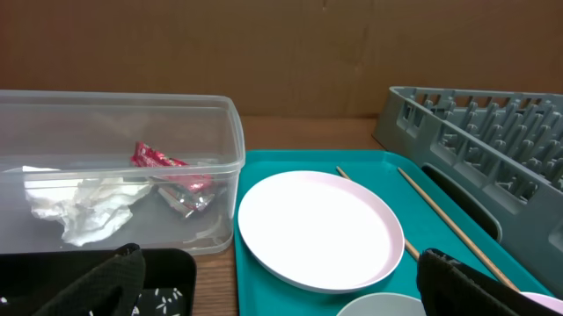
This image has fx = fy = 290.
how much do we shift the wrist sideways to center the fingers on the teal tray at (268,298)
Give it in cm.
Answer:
left 1.2 centimetres
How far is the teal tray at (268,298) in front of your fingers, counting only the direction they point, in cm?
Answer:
10.5 centimetres
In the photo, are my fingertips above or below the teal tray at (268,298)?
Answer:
above
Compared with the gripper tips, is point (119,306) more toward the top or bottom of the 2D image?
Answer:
bottom
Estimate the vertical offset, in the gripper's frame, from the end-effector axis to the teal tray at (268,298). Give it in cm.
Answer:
down 15.4 centimetres
